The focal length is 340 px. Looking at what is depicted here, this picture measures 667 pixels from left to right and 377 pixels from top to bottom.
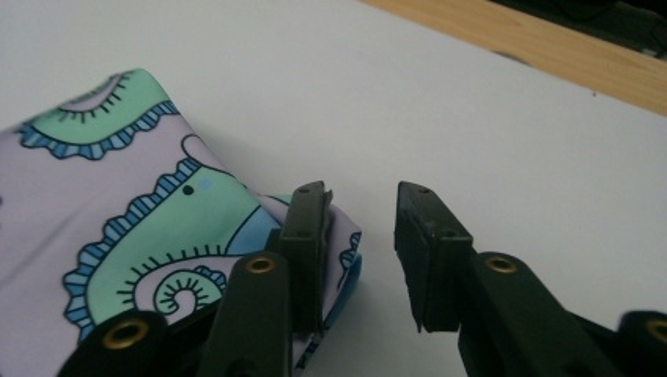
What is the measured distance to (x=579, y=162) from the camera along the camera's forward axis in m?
0.169

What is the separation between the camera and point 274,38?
20.0 cm

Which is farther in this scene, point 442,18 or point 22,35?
point 442,18

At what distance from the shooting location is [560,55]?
248 mm

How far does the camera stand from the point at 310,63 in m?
0.191

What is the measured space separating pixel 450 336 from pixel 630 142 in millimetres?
151

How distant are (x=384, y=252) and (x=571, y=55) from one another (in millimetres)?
228

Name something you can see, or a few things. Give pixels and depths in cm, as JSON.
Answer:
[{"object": "cloth", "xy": [142, 228], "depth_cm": 10.4}]

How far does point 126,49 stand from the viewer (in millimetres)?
185

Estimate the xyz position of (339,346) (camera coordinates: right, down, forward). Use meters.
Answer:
(0.002, 0.054, 0.116)

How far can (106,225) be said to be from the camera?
4.04 inches

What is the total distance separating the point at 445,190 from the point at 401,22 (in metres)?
0.126

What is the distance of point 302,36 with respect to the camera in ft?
0.666

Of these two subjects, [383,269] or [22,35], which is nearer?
[383,269]

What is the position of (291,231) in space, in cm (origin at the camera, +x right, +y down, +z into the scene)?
(-0.9, 1.0, 7.6)

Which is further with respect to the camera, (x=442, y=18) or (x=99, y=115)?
(x=442, y=18)

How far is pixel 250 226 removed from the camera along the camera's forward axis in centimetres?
10.0

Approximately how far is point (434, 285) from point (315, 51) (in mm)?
162
